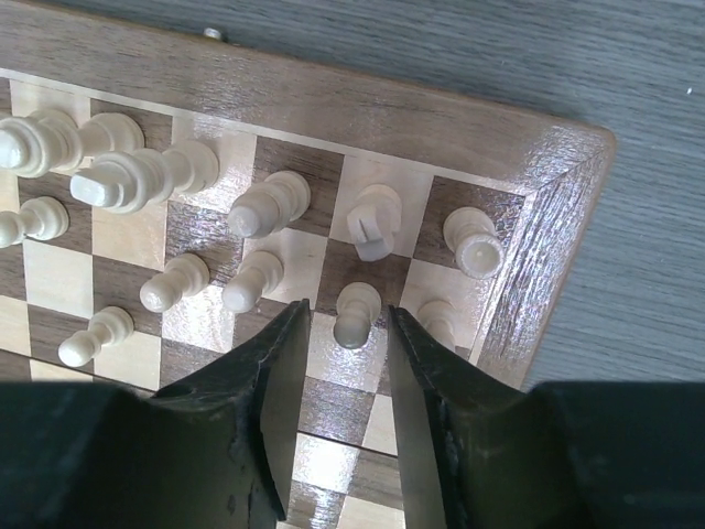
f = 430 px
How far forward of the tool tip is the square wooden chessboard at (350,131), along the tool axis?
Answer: about 4.2 cm
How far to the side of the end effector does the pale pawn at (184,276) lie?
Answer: left by 5.7 cm
